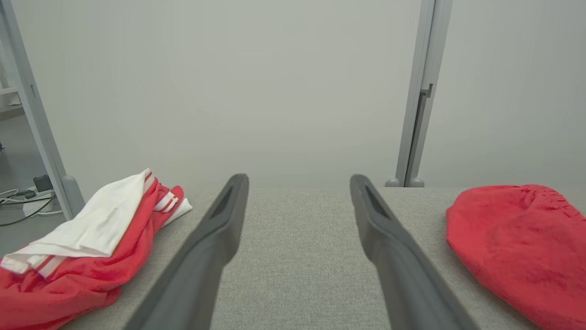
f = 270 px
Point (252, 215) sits 385 mm from the camera.
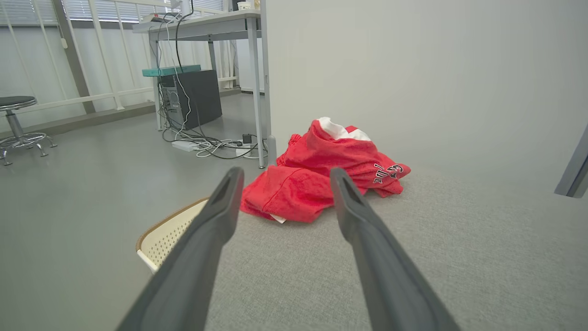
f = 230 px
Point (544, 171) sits 594 mm from the camera.
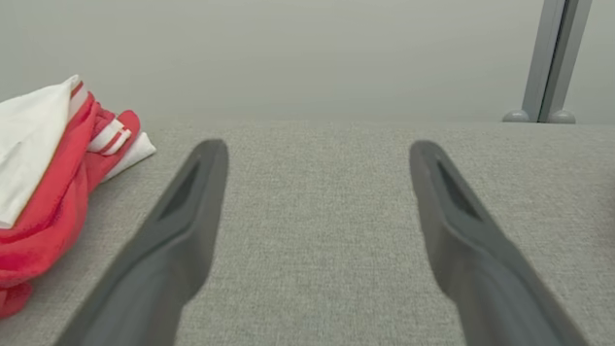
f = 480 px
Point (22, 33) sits 732 mm from the camera.
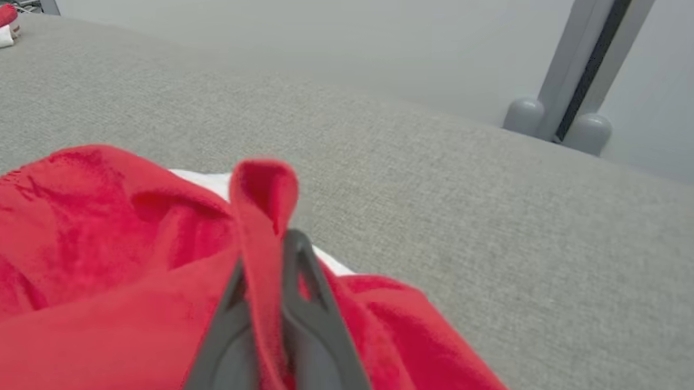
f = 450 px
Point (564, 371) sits 171 mm from the camera.
